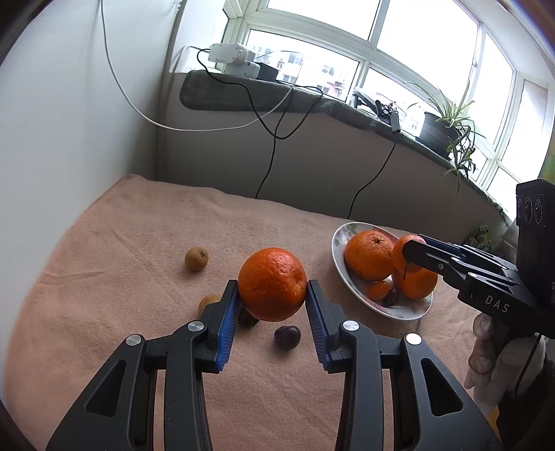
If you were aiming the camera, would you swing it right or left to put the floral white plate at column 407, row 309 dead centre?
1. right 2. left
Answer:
1
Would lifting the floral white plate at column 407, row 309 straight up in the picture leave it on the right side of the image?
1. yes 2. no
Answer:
1
